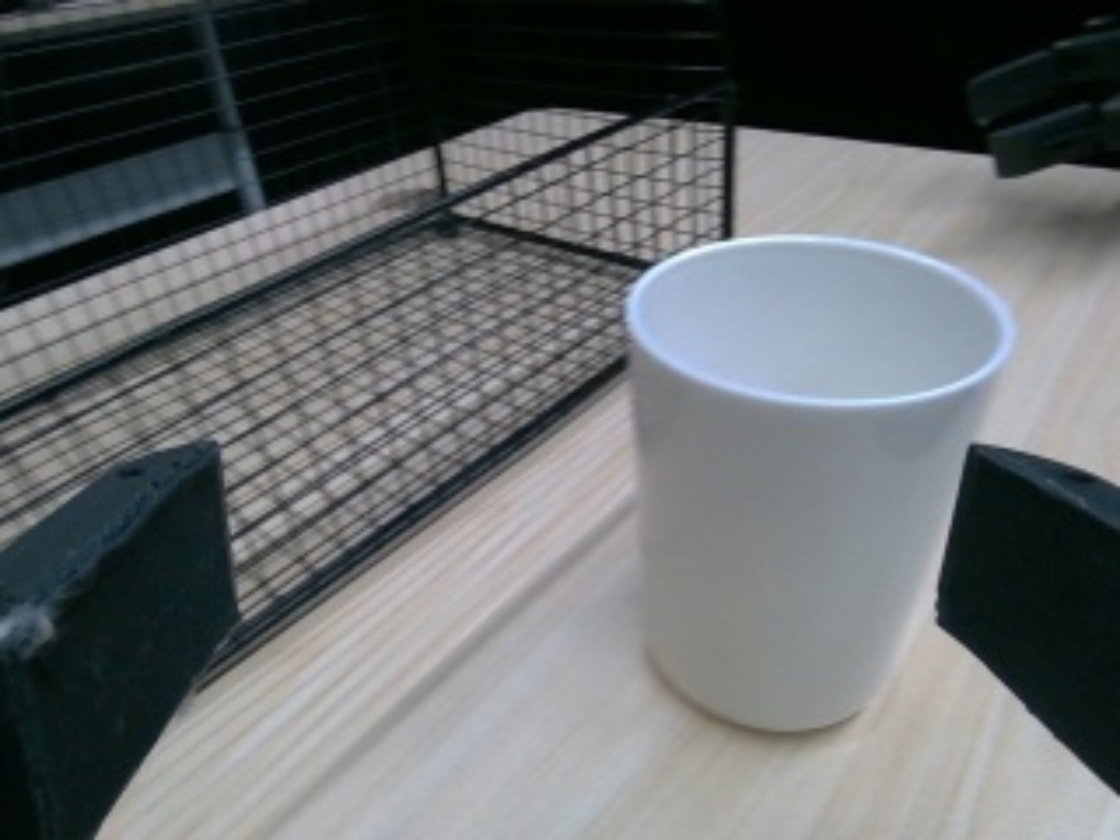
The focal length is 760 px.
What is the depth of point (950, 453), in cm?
13.3
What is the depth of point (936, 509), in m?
0.14
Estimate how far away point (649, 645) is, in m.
0.20
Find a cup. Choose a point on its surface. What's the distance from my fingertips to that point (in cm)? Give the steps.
Where the fingertips would meet: pixel (583, 470), depth ≈ 11.4 cm
Cup: pixel (817, 474), depth ≈ 13.2 cm
Forward = object depth - fingertip depth = 13.2 - 11.4 = 1.8 cm
Right of the fingertips ≈ 4.3 cm
Down from the fingertips ≈ 0.2 cm
Straight-line distance = √(forward² + right² + down²) = √(1.8² + 4.3² + 0.2²) = 4.7 cm
